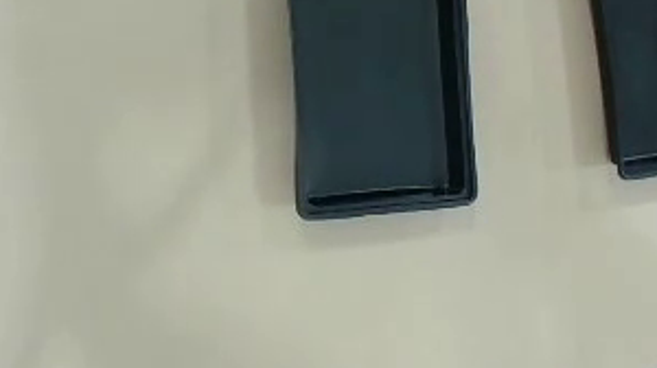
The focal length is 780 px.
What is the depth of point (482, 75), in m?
0.619
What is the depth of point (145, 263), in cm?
54.2
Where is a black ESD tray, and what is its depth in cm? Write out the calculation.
Pixel: (379, 31)
Edge pixels: (296, 86), (467, 77)
Size in the image = √((467 − 296)² + (86 − 77)²) = 171 px
True size ≈ 12.9 cm
Distance from the camera = focal length × true size / size in the image = 780 × 12.9 / 171 = 58.8 cm
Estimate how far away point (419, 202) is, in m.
0.579
